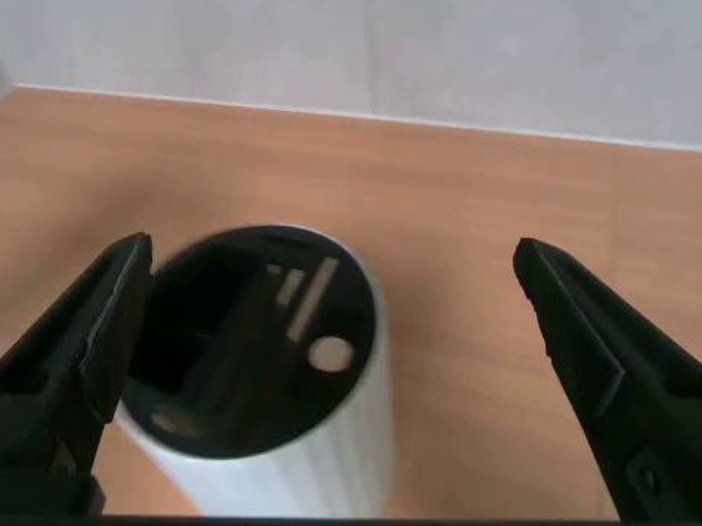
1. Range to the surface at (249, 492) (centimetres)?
22.3 centimetres
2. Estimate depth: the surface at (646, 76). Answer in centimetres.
54.8 centimetres
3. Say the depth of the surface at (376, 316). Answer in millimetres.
247 millimetres
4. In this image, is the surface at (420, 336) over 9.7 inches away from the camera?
Yes
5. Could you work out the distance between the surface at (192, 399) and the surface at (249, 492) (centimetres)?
5.1 centimetres
